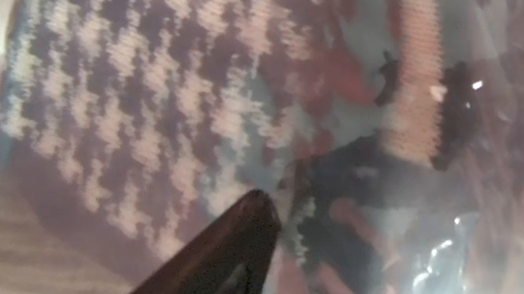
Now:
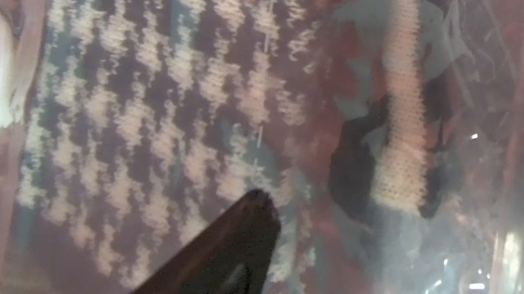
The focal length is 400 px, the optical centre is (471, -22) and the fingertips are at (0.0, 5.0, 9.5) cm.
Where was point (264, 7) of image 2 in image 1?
out of view
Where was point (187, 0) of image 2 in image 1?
out of view
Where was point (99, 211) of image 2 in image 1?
[87, 144]
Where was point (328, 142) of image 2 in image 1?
[333, 79]
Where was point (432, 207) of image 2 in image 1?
[445, 159]
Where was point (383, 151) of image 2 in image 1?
[393, 93]
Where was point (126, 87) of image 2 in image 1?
[121, 14]
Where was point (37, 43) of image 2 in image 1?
out of view
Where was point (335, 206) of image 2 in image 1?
[338, 150]
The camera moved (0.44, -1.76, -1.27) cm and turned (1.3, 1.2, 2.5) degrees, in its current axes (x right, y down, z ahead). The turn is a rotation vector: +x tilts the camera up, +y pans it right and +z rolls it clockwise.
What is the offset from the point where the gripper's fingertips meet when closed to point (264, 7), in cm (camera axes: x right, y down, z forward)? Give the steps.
Match in image 1: out of view, so can't triangulate
Depth ≈ 12.6 cm
Right of the camera = (x − centre x) × depth / focal length = (264 − 471) × 12.6 / 400 = -6.5 cm
Down from the camera = (y − centre y) × depth / focal length = (7 − (-22)) × 12.6 / 400 = 0.9 cm
Offset = (right, down, depth) − fingertips = (-6.5, 0.9, 12.6) − (0.0, 5.0, 9.5) = (-6.5, -4.1, 3.1) cm
Would closing now pinch that exact spot? no
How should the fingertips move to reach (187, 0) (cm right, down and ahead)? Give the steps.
Match in image 1: out of view, so can't triangulate
Depth ≈ 13.6 cm
Right of the camera = (x − centre x) × depth / focal length = (187 − 471) × 13.6 / 400 = -9.7 cm
Down from the camera = (y − centre y) × depth / focal length = (0 − (-22)) × 13.6 / 400 = 0.7 cm
Offset = (right, down, depth) − fingertips = (-9.7, 0.7, 13.6) − (0.0, 5.0, 9.5) = (-9.7, -4.3, 4.1) cm
Would closing now pinch that exact spot? no
